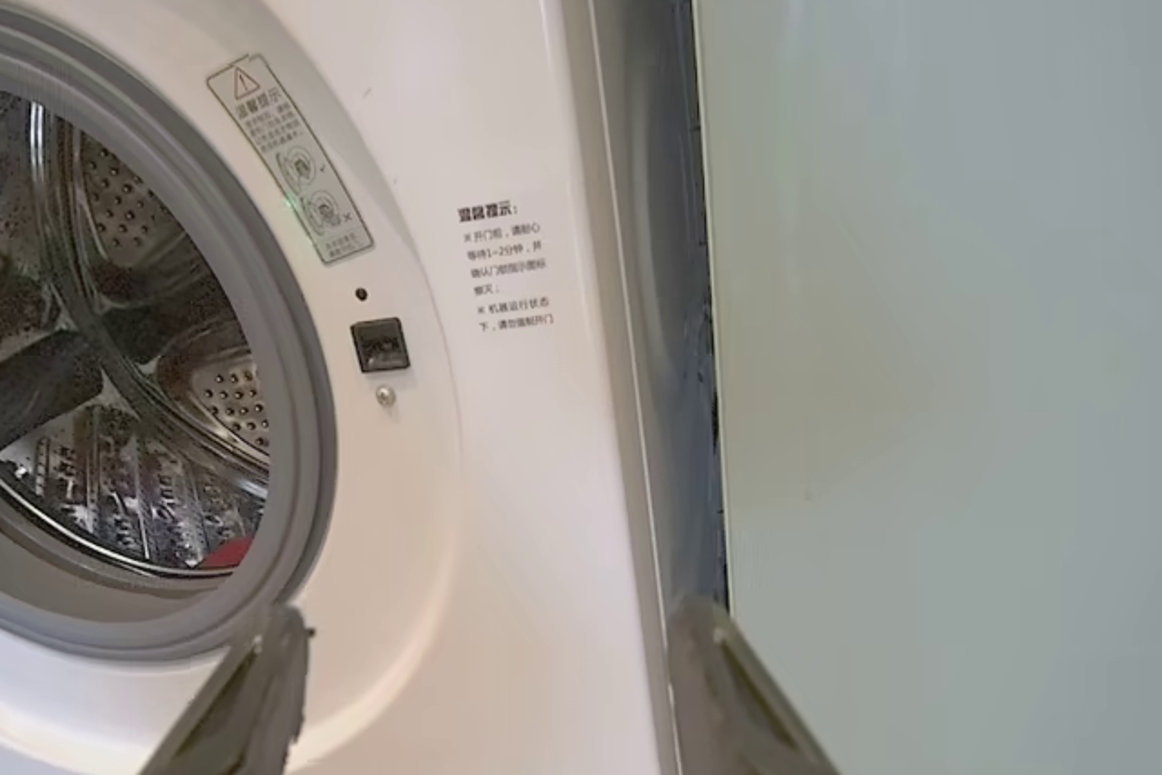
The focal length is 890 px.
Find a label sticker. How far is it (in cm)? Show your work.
Location: (251, 93)
Edge pixels: (232, 64), (354, 253)
Apparent span = √((354 - 232)² + (253 - 64)²) = 225 px
Physical span ≈ 8.3 cm
Depth = focal length × physical span / apparent span = 890 × 8.3 / 225 = 32.8 cm
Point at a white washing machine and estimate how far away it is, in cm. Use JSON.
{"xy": [291, 184], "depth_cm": 35.0}
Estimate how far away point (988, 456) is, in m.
0.328
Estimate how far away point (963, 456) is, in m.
0.330
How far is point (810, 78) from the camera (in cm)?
28.2
